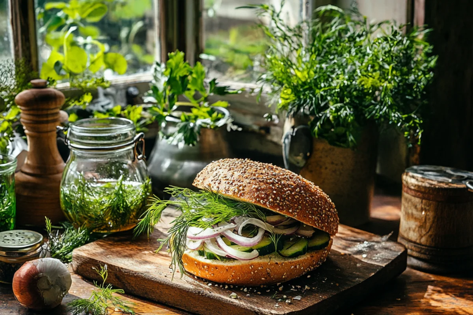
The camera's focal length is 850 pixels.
In this picture, how far from the camera is the top half of bun @ <270, 191>? 691 mm.
Let me know the depth of the sandwich. 701 mm.
What is the longest dimension of the sandwich? 163 mm.
Next: overall length of the wooden pepper grinder. 138 mm.
Measure longest side of the bottom half of bun @ <254, 267>. 112 mm.
Give your best guess for how wide the fresh dill sprig @ <193, 215> is. 70 mm.
